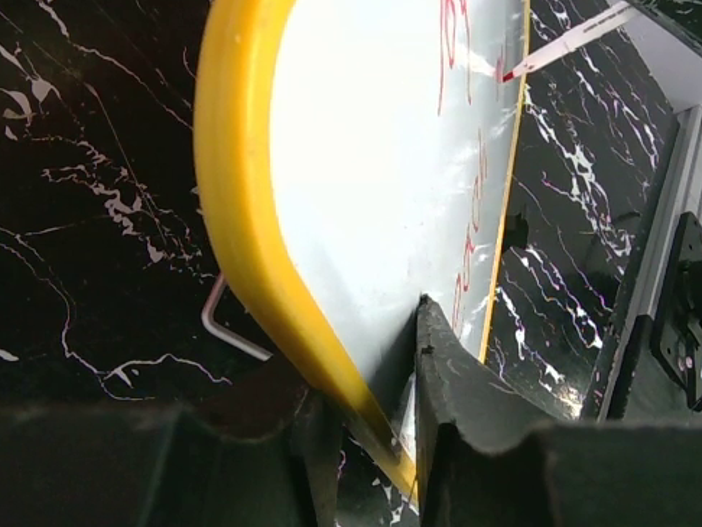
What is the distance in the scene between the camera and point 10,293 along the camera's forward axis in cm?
21.3

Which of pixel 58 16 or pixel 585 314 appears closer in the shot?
pixel 58 16

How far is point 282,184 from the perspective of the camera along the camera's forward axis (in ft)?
0.23

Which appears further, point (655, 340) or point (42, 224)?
point (655, 340)

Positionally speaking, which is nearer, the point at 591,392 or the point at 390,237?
the point at 390,237

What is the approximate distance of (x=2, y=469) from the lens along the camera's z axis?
3.3 centimetres

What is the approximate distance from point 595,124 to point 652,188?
0.348 ft

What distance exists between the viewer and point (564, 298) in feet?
1.37

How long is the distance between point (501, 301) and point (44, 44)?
11.51 inches

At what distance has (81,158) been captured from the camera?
0.784 ft

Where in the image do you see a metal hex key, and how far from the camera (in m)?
(213, 324), 0.255 m

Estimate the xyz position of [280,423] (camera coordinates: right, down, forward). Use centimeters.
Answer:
(-0.9, 2.2, 7.8)

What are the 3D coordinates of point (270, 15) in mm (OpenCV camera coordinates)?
(-9, -28, 62)

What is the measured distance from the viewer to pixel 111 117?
0.820 ft

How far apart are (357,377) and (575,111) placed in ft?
1.56

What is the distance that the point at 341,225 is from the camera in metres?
0.09

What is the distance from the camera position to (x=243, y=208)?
0.06 m

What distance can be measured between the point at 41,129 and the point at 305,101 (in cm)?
20.0
